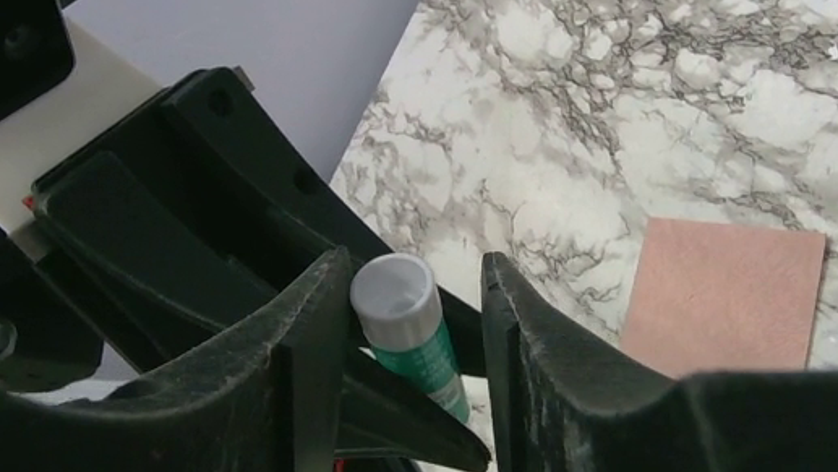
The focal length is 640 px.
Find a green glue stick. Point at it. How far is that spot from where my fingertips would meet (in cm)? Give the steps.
Where the fingertips would meet: at (414, 266), depth ≈ 14.9 cm
Green glue stick: at (396, 300), depth ≈ 14.1 cm
Forward = object depth - fingertip depth = 14.1 - 14.9 = -0.8 cm
Right of the fingertips ≈ -0.4 cm
Down from the fingertips ≈ 0.7 cm
Straight-line distance = sqrt(forward^2 + right^2 + down^2) = sqrt((-0.8)^2 + (-0.4)^2 + 0.7^2) = 1.1 cm
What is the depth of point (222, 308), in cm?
15.5
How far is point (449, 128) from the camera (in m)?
0.612
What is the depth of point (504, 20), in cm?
59.5
